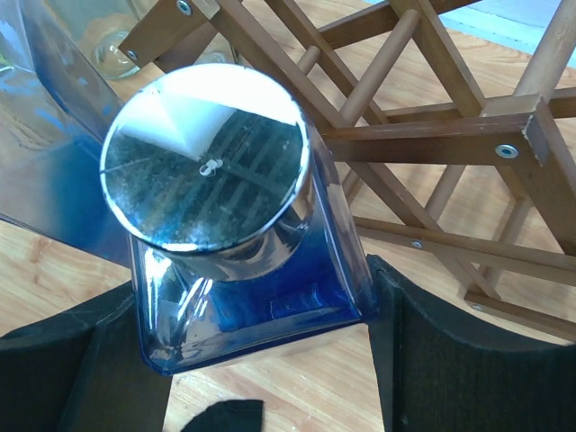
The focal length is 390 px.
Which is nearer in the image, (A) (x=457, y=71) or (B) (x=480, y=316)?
(A) (x=457, y=71)

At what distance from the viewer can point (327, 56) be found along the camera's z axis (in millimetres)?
334

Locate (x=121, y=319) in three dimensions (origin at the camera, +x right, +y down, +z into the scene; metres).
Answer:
(-0.037, 0.023, 0.088)

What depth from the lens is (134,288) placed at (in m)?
0.10

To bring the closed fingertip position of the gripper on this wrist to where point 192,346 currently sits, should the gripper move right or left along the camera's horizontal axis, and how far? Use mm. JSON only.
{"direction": "left", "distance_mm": 19}

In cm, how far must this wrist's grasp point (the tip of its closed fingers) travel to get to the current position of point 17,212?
11.0

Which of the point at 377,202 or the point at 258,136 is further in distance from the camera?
the point at 377,202

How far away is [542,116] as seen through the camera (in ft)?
0.45

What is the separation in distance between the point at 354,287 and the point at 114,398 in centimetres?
6.0

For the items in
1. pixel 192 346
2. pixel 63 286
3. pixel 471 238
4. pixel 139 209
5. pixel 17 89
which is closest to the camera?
pixel 139 209

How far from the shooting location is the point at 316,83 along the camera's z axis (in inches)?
16.73

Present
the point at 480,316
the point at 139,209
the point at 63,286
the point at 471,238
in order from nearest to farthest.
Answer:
1. the point at 139,209
2. the point at 471,238
3. the point at 480,316
4. the point at 63,286

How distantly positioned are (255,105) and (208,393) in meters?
0.33

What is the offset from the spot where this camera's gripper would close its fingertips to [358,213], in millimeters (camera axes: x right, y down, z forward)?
(72, -21, 223)

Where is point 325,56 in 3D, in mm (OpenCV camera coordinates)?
(33, -139, 335)

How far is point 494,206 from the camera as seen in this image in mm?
365

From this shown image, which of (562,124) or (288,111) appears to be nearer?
(288,111)

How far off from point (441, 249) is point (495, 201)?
5.43 inches

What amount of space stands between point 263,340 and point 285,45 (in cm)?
41.9

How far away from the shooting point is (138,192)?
0.07 metres

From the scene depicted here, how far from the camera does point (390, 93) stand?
0.41 metres

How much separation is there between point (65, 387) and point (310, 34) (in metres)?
0.32

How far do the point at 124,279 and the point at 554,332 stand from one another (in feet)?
1.21

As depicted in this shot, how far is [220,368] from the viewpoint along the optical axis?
34.5cm

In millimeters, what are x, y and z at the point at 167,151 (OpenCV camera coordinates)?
(-22, -12, 70)

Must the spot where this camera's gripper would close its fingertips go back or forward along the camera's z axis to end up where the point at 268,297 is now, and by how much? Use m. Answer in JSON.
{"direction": "back", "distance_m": 0.052}

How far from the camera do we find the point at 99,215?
0.19 m
